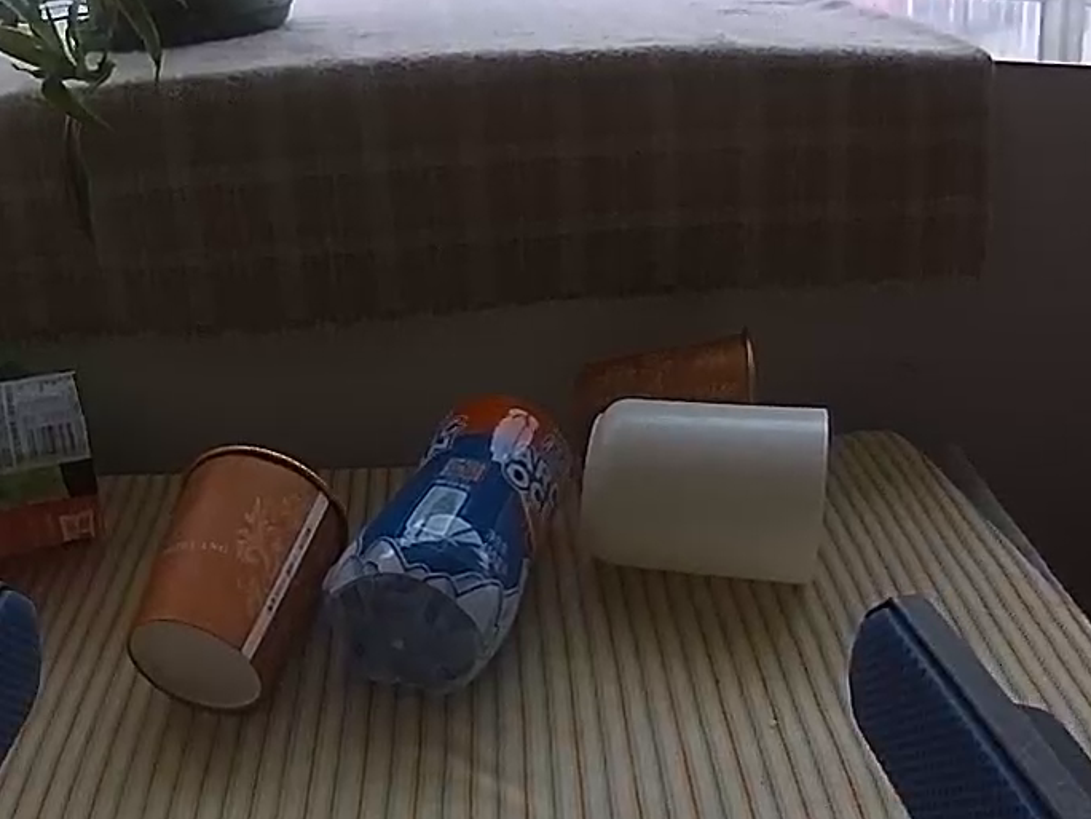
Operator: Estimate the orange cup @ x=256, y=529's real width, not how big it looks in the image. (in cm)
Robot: 6.2 cm
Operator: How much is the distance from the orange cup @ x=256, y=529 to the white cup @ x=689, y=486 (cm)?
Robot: 16.8 cm
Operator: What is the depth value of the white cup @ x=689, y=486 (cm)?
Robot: 37.3 cm
